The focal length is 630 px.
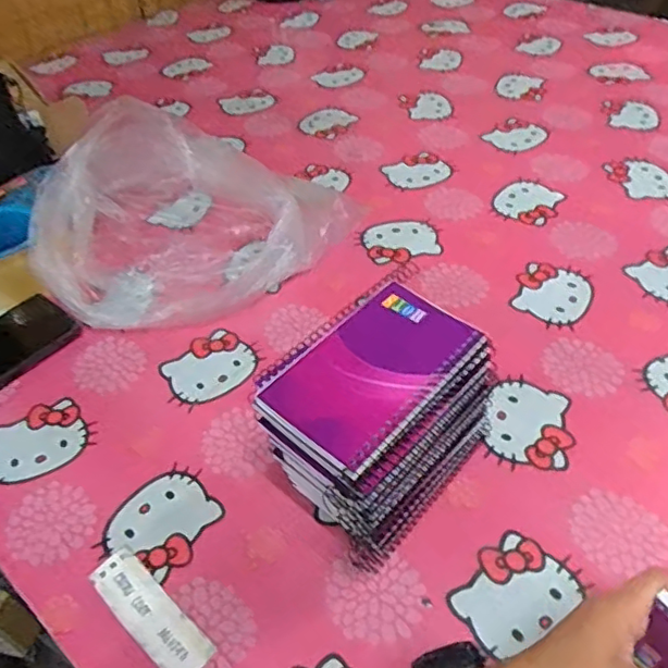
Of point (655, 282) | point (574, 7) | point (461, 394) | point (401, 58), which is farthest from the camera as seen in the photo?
point (574, 7)

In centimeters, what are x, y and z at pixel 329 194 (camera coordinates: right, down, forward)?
(-0.6, -16.9, 75.6)

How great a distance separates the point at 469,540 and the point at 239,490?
17.7cm

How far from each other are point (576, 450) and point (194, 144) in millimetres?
538

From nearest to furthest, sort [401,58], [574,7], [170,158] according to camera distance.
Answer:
[170,158] < [401,58] < [574,7]

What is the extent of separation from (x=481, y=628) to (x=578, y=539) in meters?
0.094

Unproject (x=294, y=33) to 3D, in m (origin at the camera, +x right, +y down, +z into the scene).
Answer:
(-0.075, -0.569, 1.184)

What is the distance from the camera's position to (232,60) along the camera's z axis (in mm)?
1060

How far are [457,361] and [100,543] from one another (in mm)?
292

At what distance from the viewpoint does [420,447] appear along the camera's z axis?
403 mm

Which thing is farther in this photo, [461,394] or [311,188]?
[311,188]

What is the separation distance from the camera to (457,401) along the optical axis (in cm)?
41.8

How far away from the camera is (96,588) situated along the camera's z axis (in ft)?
1.449

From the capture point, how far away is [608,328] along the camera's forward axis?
1.868 ft

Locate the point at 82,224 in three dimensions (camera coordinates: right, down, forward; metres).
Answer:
(-0.266, -0.116, 0.674)

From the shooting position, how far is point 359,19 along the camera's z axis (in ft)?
3.884

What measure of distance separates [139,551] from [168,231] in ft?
1.231

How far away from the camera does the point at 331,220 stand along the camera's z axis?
686mm

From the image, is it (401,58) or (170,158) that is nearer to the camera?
(170,158)

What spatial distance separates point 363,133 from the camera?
858mm

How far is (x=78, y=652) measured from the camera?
1.357 feet

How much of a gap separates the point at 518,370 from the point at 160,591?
0.332 m

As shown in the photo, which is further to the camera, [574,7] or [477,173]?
[574,7]
